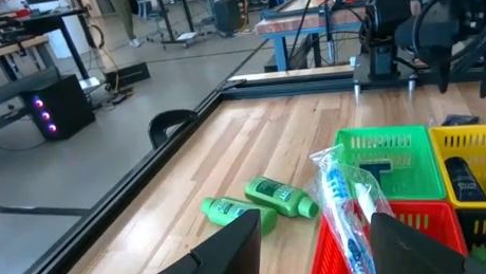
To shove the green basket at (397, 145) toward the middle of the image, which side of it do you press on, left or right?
Right
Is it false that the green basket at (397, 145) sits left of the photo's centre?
Yes
